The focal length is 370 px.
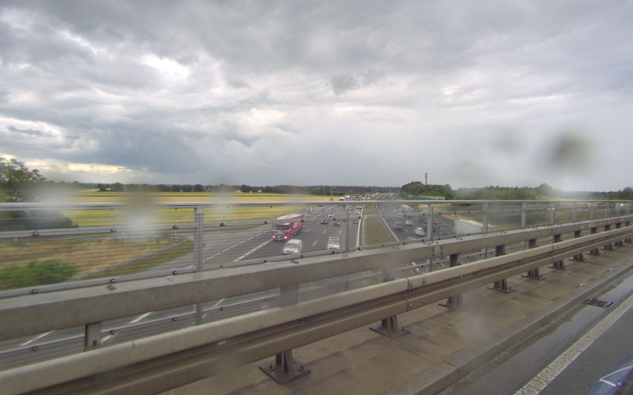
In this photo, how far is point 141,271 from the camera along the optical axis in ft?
128

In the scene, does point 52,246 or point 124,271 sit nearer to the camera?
point 124,271

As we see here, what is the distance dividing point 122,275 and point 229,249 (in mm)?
17232

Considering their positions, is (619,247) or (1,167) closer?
(619,247)

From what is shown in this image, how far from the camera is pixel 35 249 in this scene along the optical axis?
5518cm

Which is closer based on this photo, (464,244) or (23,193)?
(464,244)

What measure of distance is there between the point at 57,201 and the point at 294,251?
4624cm

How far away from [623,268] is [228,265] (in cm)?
3918

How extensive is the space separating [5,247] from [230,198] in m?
66.1

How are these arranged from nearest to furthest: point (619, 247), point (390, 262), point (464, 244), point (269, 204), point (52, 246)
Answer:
point (269, 204)
point (464, 244)
point (619, 247)
point (390, 262)
point (52, 246)

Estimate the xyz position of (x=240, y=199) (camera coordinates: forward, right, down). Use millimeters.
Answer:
(3693, -755, 16)

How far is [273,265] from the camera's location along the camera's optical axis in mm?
37874

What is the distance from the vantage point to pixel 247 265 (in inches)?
1707

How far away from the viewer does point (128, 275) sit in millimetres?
36820

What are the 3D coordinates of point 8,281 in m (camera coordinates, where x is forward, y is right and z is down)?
(29.48, -24.57, 6.46)

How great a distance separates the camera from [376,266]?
138 ft

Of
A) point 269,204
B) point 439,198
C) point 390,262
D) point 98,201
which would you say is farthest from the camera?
point 390,262

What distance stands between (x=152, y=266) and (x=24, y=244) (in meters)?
29.1

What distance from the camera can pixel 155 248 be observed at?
56.6 metres

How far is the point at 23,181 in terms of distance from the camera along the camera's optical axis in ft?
223

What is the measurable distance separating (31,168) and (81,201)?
82.2 meters

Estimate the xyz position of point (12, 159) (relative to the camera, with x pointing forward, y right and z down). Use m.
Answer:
(66.07, -54.48, -6.48)

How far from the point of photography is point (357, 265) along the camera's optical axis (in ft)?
150
